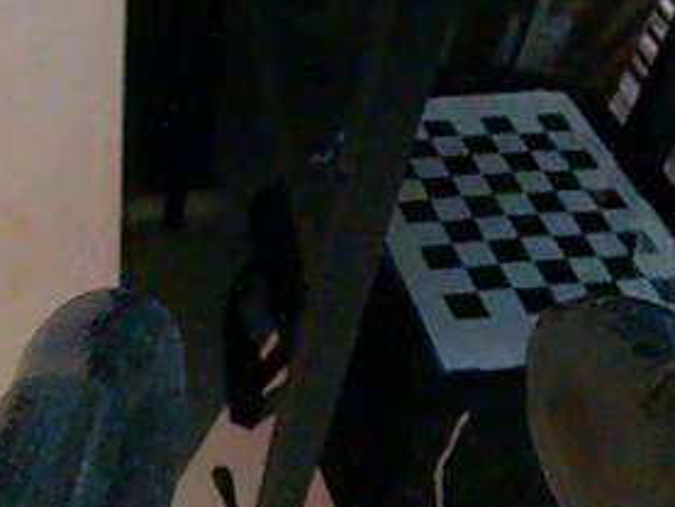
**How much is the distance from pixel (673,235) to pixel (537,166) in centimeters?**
The direct distance between pixel (673,235) and pixel (537,166) works out to 14.5 cm.

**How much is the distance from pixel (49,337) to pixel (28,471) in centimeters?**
The direct distance between pixel (49,337) and pixel (28,471) works out to 2.1 cm.

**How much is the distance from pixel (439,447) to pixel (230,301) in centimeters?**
The direct distance between pixel (439,447) and pixel (230,301) works out to 28.0 cm.

